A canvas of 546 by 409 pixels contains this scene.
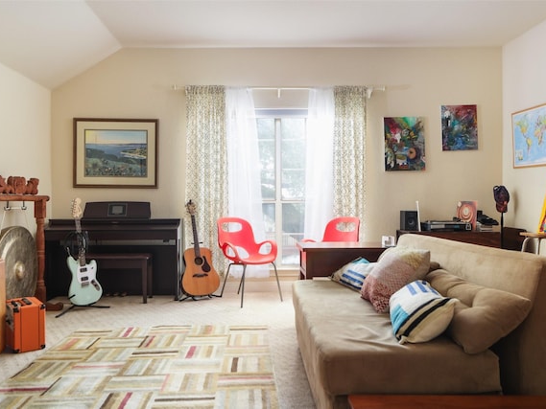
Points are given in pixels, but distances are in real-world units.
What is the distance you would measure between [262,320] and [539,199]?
118 inches

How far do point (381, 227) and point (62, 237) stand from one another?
11.2 ft

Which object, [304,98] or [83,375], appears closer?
[83,375]

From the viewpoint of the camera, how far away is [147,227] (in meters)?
4.36

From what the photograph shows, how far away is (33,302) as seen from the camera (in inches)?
118

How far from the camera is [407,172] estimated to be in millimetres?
4863

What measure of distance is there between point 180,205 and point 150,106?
118 centimetres

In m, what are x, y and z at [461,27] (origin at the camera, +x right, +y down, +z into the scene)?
(1.93, -1.82, 4.31)

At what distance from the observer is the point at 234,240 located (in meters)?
4.54

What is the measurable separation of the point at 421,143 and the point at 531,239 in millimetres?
1517

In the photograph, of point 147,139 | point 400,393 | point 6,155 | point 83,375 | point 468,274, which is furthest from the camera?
point 147,139

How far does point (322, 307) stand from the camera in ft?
7.57

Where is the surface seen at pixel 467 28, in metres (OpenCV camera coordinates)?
(2.01, -1.82, 4.34)

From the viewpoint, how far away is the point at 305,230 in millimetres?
4844

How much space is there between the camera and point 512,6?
3.84m

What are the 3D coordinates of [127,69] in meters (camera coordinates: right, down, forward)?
(-1.65, -1.53, 4.81)

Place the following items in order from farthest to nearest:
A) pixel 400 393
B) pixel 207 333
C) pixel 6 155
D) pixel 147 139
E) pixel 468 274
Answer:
pixel 147 139
pixel 6 155
pixel 207 333
pixel 468 274
pixel 400 393

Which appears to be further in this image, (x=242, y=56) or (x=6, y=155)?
(x=242, y=56)

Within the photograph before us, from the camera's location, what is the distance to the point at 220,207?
15.6ft

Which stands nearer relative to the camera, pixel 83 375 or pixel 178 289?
pixel 83 375

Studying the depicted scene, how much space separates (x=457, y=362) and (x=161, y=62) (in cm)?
438

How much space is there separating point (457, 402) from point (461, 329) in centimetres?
30

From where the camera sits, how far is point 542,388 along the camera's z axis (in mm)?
1582
